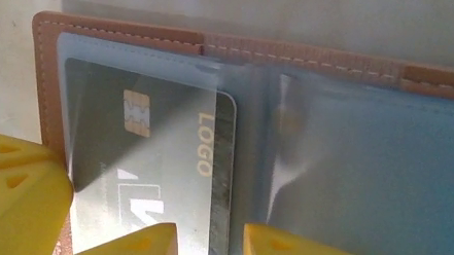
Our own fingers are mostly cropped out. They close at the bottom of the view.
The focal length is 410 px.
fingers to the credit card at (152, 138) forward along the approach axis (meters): 0.02
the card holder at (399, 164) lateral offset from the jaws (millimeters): 36 to the right
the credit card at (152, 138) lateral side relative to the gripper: left
